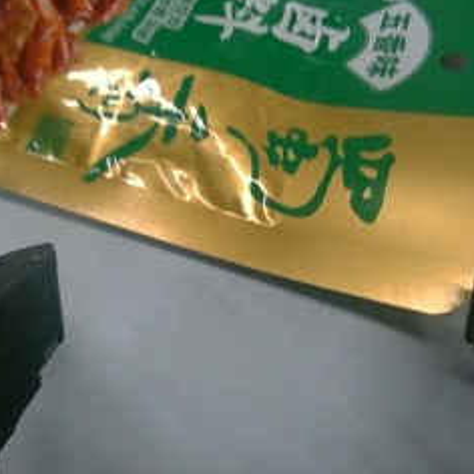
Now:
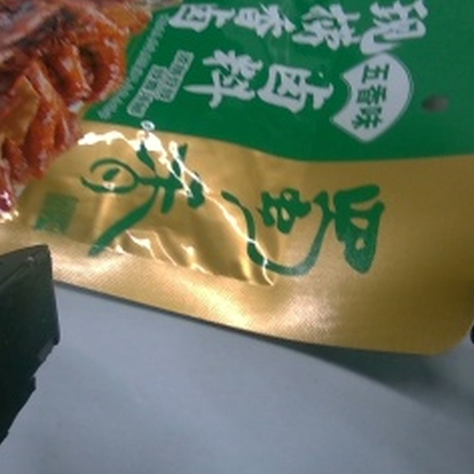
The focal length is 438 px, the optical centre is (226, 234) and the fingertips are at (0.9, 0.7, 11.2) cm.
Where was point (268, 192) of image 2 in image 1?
[276, 131]
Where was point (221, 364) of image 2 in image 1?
[216, 300]
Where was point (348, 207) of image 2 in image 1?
[357, 155]
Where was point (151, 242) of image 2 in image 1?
[149, 172]
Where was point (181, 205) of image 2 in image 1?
[184, 138]
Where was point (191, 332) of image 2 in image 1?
[187, 267]
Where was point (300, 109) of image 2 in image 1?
[314, 50]
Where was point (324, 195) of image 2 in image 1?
[333, 140]
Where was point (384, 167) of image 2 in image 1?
[397, 119]
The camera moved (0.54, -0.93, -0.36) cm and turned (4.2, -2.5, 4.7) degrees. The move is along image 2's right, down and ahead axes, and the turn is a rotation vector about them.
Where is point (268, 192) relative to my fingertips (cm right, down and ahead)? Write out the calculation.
Match in image 1: (276, 131)
Lens distortion: small
With the camera's turn undone = (276, 131) rotated by (-4.2, 2.5, -4.7) degrees = (287, 159)
Parallax in y = 159 − 192 = -33 px
Pixels from centre = 159 − 234 = -75 px
Depth = (focal length × move down − pixels from centre × move ahead) ÷ parallax = (438 × (-0.93) − (-75) × (-0.36)) ÷ (-33) = (-407.34 − 27) ÷ (-33) = -434.34 ÷ (-33) = 13.2 cm
Right of the camera = (x − centre x) × depth ÷ focal length = (268 − 226) × 13.2 ÷ 438 = 1.3 cm
Down from the camera = (y − centre y) × depth ÷ focal length = (192 − 234) × 13.2 ÷ 438 = -1.3 cm
From the fingertips = (right, down, depth) − fingertips = (1.3, -1.3, 13.2) − (0.9, 0.7, 11.2) = (0.4, -2.0, 2.0) cm
Would the fingertips close on that exact spot? no
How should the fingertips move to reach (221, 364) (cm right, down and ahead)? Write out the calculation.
Match in image 1: (216, 300)
Lens distortion: small
With the camera's turn undone = (216, 300) rotated by (-4.2, 2.5, -4.7) degrees = (242, 333)
Parallax in y = 333 − 364 = -31 px
Pixels from centre = 333 − 234 = 99 px
Depth = (focal length × move down − pixels from centre × move ahead) ÷ parallax = (438 × (-0.93) − 99 × (-0.36)) ÷ (-31) = (-407.34 − (-35.64)) ÷ (-31) = -371.7 ÷ (-31) = 12.0 cm
Right of the camera = (x − centre x) × depth ÷ focal length = (221 − 226) × 12.0 ÷ 438 = -0.1 cm
Down from the camera = (y − centre y) × depth ÷ focal length = (364 − 234) × 12.0 ÷ 438 = 3.6 cm
From the fingertips = (right, down, depth) − fingertips = (-0.1, 3.6, 12.0) − (0.9, 0.7, 11.2) = (-1.0, 2.9, 0.8) cm
Would the fingertips close on that exact spot? no
